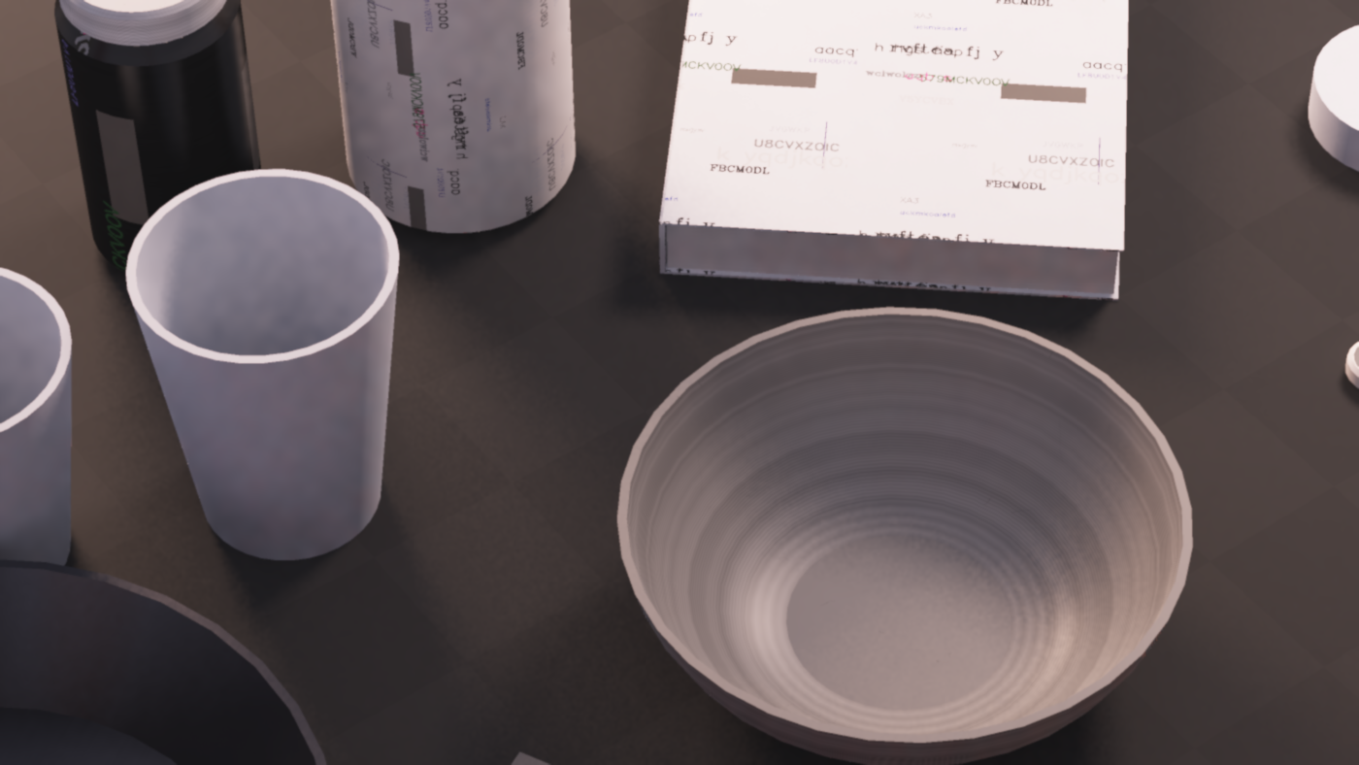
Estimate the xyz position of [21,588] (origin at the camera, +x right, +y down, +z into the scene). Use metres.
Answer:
(-0.207, 0.065, 1.201)

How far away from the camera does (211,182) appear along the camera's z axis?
4.019 ft

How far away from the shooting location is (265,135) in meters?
1.40

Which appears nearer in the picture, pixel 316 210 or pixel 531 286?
pixel 316 210

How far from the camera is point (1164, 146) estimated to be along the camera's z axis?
139.0 cm

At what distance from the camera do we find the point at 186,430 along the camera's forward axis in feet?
4.00

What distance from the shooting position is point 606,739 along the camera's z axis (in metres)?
1.21

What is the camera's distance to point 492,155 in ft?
4.36

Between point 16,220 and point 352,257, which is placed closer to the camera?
point 352,257

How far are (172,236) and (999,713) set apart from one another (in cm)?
30.4

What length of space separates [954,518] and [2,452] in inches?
12.29

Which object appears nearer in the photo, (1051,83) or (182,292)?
(182,292)

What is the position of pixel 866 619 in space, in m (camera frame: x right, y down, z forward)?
(0.060, 0.077, 1.235)

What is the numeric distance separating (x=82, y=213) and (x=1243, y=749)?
18.20 inches

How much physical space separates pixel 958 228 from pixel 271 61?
0.28 metres

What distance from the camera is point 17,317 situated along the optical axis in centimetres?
122.7

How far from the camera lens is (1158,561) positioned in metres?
1.21
